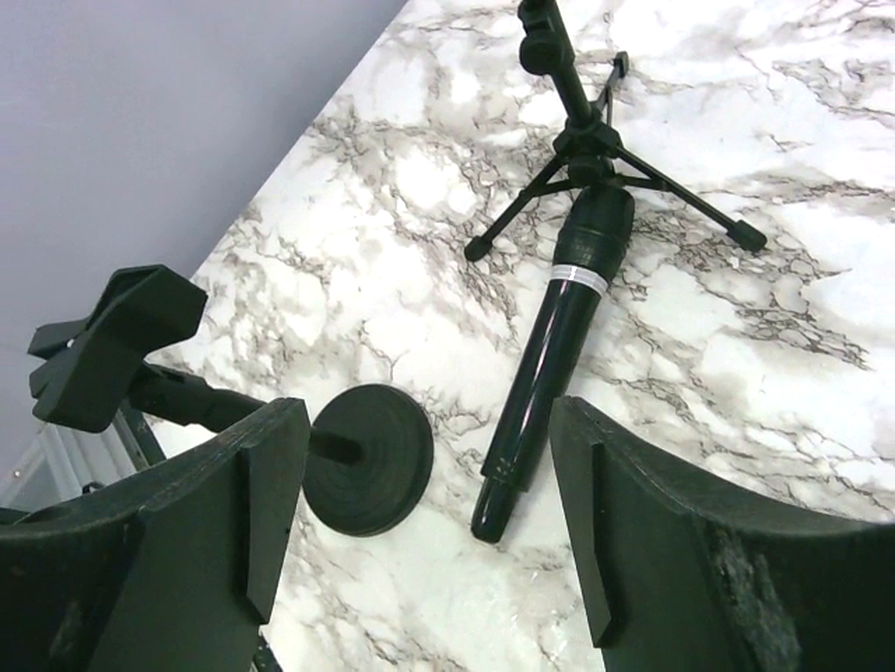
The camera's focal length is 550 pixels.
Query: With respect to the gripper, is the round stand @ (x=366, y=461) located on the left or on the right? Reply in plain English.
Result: Left for the round stand @ (x=366, y=461).
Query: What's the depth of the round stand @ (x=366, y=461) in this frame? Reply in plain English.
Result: Roughly 38.6 centimetres from the viewpoint.
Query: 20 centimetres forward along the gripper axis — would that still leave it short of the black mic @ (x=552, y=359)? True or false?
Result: false
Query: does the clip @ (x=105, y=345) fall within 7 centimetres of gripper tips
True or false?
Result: false
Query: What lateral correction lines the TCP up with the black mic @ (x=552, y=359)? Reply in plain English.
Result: About 6.9 centimetres to the right.
